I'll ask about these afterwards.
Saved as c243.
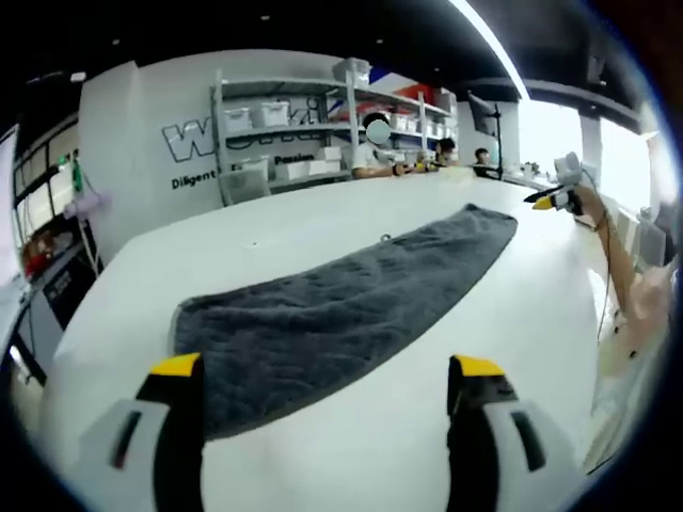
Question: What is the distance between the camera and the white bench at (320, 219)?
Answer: approx. 56 cm

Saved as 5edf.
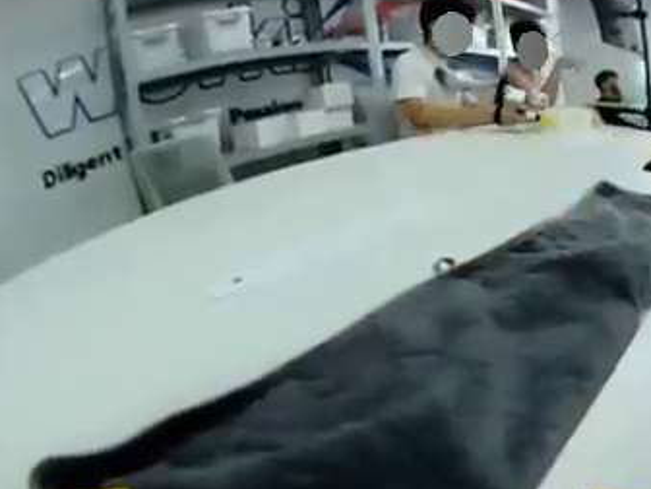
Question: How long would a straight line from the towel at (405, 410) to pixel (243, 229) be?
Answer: approx. 45 cm

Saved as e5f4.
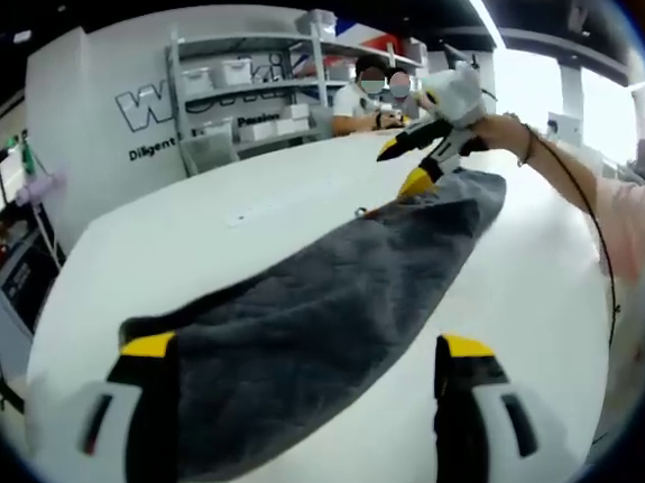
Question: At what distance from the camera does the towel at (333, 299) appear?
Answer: approx. 20 cm

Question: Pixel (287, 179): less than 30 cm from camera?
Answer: no

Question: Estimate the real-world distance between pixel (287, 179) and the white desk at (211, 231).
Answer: approx. 27 cm

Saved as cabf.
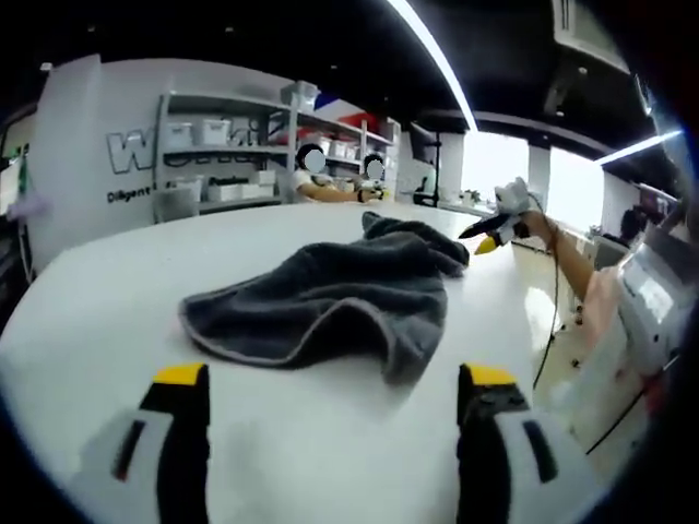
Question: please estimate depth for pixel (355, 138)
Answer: approx. 403 cm

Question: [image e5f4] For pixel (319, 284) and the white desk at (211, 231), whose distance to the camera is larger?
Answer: the white desk at (211, 231)

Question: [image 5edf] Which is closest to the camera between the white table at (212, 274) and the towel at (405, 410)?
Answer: the towel

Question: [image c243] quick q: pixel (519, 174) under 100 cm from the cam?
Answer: no

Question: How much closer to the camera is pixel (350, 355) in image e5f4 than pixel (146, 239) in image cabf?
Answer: 36 cm

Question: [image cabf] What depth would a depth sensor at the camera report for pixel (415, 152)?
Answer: approx. 181 cm

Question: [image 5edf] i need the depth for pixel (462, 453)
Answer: approx. 16 cm

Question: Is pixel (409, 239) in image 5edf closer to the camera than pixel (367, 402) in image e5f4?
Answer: no

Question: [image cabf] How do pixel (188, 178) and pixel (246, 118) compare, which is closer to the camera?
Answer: pixel (188, 178)

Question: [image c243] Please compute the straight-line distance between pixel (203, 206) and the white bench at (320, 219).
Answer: approx. 221 cm

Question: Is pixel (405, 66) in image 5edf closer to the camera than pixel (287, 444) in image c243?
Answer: no

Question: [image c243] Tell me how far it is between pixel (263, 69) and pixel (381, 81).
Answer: approx. 229 cm

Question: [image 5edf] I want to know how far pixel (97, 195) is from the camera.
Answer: approx. 219 cm

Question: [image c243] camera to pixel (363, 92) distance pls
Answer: approx. 234 cm

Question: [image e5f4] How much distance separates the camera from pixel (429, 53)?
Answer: approx. 390 cm

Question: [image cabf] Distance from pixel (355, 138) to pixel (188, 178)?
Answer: approx. 332 cm

